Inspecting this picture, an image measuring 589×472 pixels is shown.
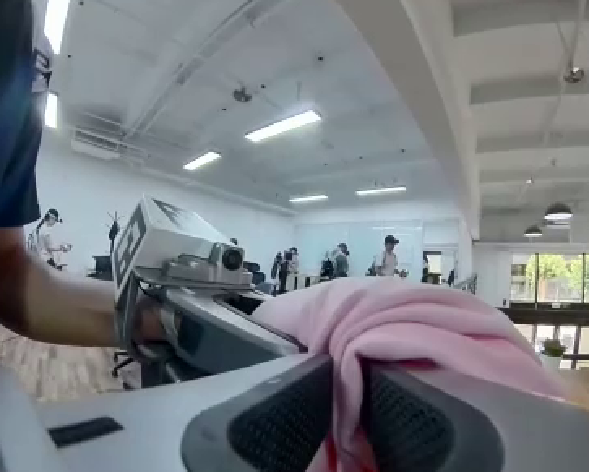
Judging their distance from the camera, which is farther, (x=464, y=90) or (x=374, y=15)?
(x=464, y=90)

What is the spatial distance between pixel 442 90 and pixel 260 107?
353.2cm

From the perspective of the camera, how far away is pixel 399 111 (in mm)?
3573

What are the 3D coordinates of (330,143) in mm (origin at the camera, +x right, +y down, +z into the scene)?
(728, -2026, 5138)

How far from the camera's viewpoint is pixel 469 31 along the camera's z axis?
5.344 ft

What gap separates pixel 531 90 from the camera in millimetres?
2124

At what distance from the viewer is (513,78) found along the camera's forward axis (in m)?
2.19

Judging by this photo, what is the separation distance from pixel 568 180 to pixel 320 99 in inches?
223.82

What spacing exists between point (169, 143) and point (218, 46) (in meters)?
3.60

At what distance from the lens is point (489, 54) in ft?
6.47

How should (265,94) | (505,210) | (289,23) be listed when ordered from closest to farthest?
(289,23)
(265,94)
(505,210)

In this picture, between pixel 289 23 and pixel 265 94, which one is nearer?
pixel 289 23

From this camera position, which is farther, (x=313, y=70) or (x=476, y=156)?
(x=476, y=156)

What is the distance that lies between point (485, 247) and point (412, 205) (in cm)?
228.2

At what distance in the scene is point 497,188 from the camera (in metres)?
4.86

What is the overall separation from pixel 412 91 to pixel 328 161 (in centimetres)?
512.3

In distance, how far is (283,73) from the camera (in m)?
3.17

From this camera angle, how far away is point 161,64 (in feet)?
9.27

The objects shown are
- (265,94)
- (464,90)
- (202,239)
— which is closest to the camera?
(202,239)

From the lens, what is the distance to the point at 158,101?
139.79 inches

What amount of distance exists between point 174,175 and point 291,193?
10.547 ft

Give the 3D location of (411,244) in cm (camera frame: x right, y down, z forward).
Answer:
(282.8, 20.3, 551.4)

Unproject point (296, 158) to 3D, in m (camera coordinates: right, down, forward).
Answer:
(0.002, -1.962, 6.102)
